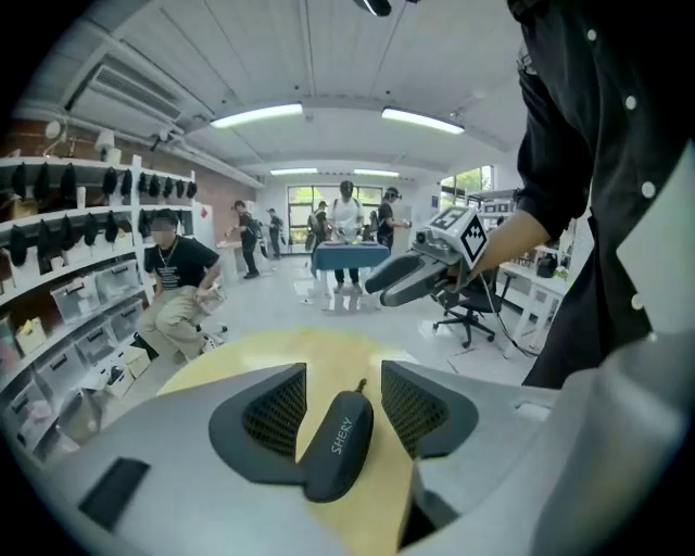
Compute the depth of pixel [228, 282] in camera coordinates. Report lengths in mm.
3159 mm

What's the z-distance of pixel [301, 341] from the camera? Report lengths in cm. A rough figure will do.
43 cm

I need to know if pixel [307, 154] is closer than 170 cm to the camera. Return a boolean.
false

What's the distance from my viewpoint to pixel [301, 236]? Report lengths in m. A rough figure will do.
5.54 m

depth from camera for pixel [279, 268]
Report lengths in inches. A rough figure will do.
163 in

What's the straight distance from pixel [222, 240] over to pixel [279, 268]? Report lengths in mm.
1782 mm

